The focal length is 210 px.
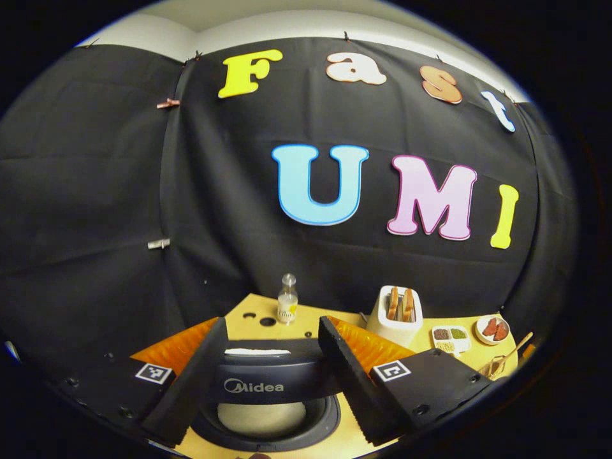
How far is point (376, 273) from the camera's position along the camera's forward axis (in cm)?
67.3

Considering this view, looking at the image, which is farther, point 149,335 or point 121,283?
point 149,335

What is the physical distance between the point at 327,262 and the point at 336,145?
0.45m

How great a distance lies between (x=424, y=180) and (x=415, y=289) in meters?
0.44

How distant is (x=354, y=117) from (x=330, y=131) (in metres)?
0.11

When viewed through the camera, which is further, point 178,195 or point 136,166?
point 178,195

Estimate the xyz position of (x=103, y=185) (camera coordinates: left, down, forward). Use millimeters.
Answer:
(679, -186, 421)

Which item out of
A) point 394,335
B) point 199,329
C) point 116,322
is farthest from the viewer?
point 116,322

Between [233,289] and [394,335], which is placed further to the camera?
[233,289]

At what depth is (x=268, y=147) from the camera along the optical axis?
0.67m

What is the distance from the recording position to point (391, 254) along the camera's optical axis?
65.9 centimetres

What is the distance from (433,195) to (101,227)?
1161mm

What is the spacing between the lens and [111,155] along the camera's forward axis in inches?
16.84

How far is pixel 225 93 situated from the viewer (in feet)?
2.08

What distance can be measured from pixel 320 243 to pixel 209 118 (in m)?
0.74

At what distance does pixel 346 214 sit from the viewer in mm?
666

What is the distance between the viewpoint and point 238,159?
2.276 feet

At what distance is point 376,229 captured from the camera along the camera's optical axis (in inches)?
25.90

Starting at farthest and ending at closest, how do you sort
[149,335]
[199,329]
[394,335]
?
[149,335] > [394,335] > [199,329]

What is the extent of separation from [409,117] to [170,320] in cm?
138.9

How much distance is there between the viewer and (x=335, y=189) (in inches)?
26.03

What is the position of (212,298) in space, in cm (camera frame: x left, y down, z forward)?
(40.9, 35.3, 79.8)

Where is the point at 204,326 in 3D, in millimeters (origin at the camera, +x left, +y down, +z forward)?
(67, 78, 114)
